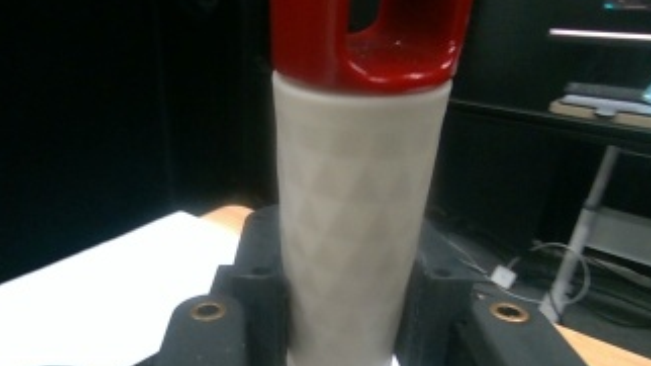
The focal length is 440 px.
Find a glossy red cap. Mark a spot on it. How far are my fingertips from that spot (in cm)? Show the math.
Where the fingertips would meet: pixel (331, 255), depth ~ 11.2 cm
Glossy red cap: pixel (397, 57), depth ~ 5.9 cm
Ahead = object depth - fingertip depth = 5.9 - 11.2 = -5.3 cm
Right of the fingertips ~ 0.5 cm
Down from the fingertips ~ -3.0 cm
Distance = sqrt(ahead**2 + right**2 + down**2) = sqrt((-5.3)**2 + 0.5**2 + (-3.0)**2) = 6.1 cm
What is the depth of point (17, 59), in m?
0.880
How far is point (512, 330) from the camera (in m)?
0.066
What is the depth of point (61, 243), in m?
1.065
